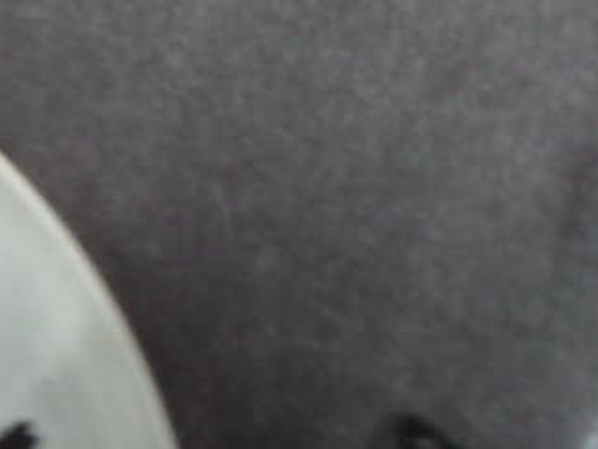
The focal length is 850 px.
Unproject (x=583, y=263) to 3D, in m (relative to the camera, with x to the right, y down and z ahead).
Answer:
(0.040, 0.006, 0.127)

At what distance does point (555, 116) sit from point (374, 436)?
54 millimetres

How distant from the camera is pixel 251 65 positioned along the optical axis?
0.140 m

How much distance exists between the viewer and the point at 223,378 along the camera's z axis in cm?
13.7

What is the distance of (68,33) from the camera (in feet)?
0.484

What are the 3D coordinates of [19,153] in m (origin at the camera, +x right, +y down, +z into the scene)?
(-0.049, -0.013, 0.148)

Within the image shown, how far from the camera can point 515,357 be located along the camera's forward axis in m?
0.128

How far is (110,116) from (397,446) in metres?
0.071

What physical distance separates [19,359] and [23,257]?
1.7 cm

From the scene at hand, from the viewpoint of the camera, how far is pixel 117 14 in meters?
0.146

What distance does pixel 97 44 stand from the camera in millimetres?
146

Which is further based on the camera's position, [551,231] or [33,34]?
[33,34]

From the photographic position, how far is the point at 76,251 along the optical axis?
0.450 ft

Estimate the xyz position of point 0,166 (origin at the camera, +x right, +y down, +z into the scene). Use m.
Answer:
(-0.050, -0.010, 0.139)

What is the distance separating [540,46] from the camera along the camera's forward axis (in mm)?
130

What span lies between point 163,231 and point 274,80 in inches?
1.21

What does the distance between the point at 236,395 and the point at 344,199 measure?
3.6 centimetres

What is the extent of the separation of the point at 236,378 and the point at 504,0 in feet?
0.231

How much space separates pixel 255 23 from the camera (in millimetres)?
140
